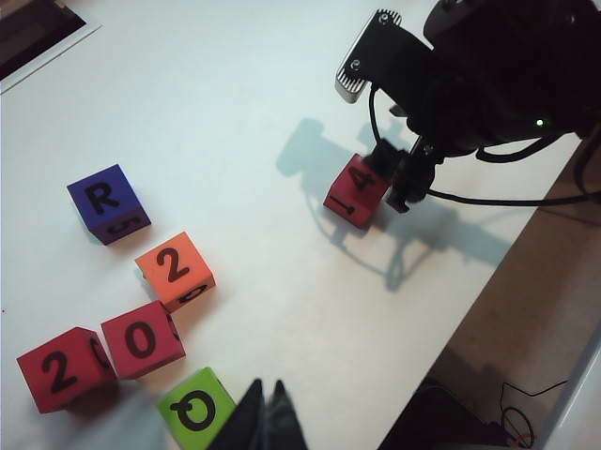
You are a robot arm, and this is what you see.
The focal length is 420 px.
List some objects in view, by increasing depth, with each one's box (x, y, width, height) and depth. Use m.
- green letter block: [157, 368, 78, 82], 0.356 m
- orange number block: [135, 232, 80, 80], 0.391 m
- blue letter block: [68, 165, 83, 80], 0.402 m

